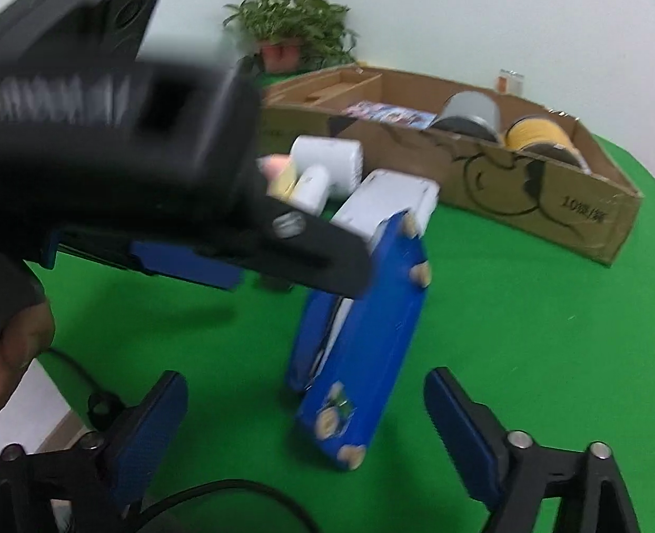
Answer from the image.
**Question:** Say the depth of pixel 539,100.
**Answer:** 87 cm

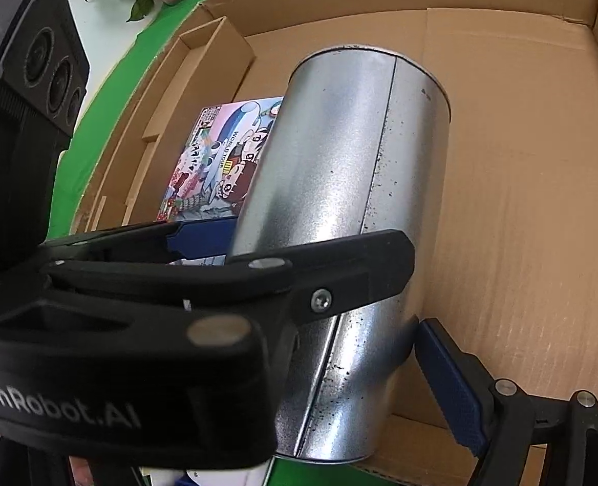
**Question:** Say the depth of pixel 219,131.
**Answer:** 26 cm

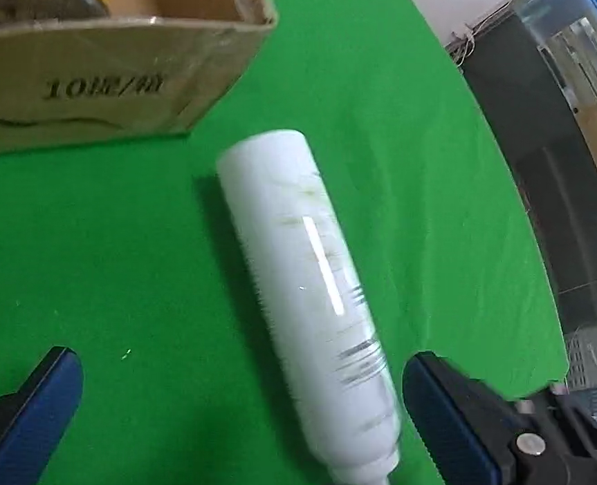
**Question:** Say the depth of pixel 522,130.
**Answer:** 200 cm

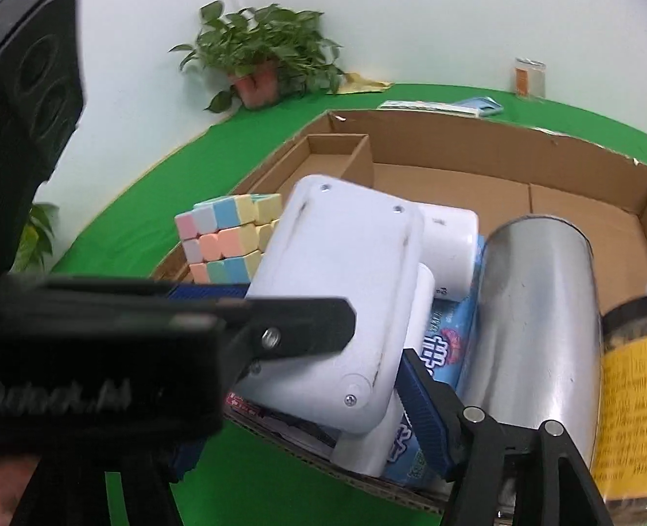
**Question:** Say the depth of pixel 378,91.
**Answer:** 79 cm

